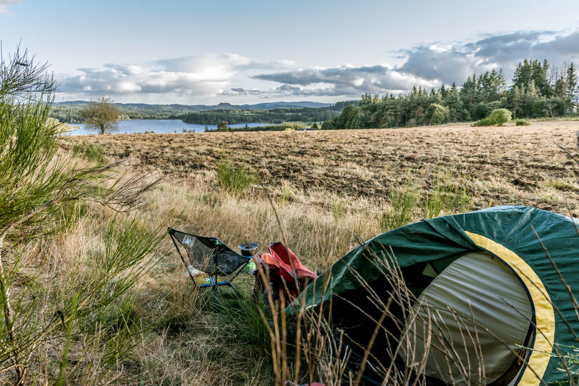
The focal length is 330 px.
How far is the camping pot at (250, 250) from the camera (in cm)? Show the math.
Endpoints: (239, 246), (258, 246)
Physical size ~ 21.9 cm
Apparent size = 258 - 239 = 19 px
Distance from the camera = focal length * physical size / apparent size = 330 * 21.9 / 19 = 380.4 cm
